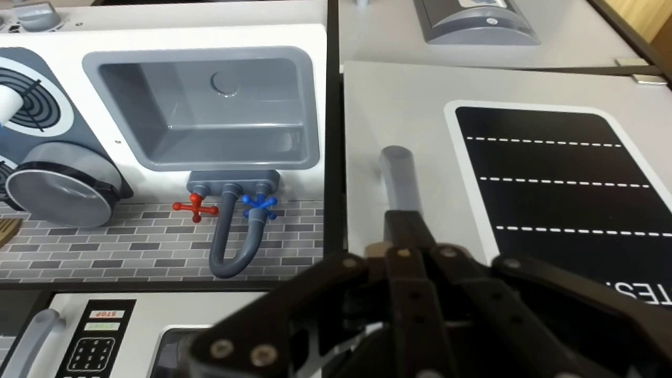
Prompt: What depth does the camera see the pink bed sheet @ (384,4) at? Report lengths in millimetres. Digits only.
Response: No pink bed sheet in view.

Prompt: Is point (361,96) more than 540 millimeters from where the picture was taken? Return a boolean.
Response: False

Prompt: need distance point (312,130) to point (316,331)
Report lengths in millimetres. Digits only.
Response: 400

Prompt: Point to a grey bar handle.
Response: (400,179)

